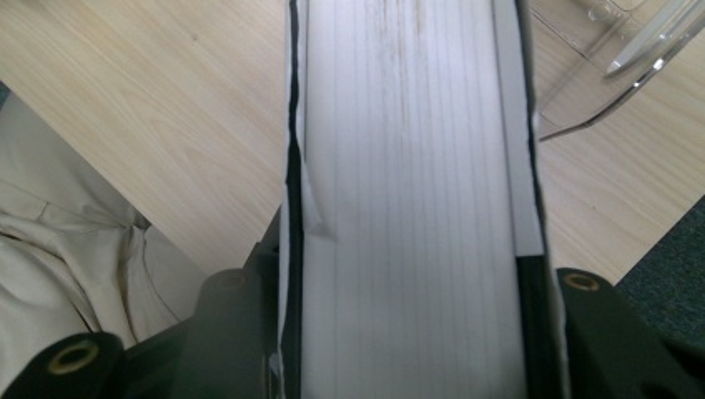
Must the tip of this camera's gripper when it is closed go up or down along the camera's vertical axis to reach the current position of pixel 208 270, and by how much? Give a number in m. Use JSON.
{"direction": "down", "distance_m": 0.055}

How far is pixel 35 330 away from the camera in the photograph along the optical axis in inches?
12.77

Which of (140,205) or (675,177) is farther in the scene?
(140,205)

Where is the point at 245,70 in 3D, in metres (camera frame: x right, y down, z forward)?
(-0.092, -0.110, 0.310)

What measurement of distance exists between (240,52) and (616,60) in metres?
0.30

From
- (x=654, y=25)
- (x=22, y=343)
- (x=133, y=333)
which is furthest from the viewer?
(x=133, y=333)

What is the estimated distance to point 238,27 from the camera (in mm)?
310

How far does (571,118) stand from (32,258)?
1.677ft

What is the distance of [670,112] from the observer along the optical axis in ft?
0.89

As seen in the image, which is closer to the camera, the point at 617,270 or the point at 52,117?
the point at 617,270

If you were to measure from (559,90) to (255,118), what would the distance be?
24.6 cm

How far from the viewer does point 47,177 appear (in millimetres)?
407

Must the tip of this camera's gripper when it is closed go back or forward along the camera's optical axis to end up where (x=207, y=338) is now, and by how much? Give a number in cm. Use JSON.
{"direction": "back", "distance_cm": 5.3}

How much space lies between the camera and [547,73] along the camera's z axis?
27.8cm

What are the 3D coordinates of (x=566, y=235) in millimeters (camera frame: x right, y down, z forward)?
(167, 28, 281)

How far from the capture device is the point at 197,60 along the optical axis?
31.5 cm

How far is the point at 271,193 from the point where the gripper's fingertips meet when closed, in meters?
0.21

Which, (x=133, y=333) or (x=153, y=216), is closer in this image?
(x=153, y=216)

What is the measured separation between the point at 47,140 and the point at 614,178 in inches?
22.30

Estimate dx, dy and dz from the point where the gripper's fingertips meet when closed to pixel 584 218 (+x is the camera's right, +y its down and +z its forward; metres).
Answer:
(0.172, 0.009, 0.167)

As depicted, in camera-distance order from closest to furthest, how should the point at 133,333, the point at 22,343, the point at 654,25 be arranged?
1. the point at 654,25
2. the point at 22,343
3. the point at 133,333

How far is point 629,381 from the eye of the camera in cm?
5.1

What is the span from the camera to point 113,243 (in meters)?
0.41

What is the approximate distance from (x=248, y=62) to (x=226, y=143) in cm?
7.2

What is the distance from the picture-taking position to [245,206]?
0.31 metres

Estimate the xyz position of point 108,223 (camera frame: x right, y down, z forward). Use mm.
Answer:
(-297, 30, 438)
